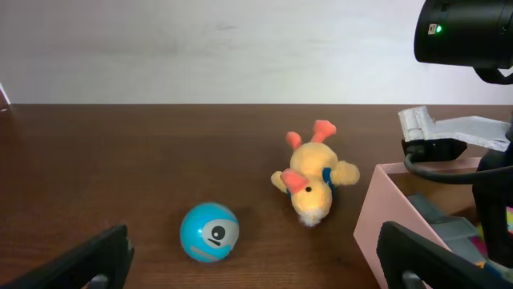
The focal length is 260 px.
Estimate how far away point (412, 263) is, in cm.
7.6
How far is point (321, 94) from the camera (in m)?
0.62
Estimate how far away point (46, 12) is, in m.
0.50
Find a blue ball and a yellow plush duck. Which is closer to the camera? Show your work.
Blue ball: pixel (209, 229), depth ≈ 24.0 cm
Yellow plush duck: pixel (317, 172), depth ≈ 32.7 cm
Compare the depths: 24.0 < 32.7
Answer: blue ball
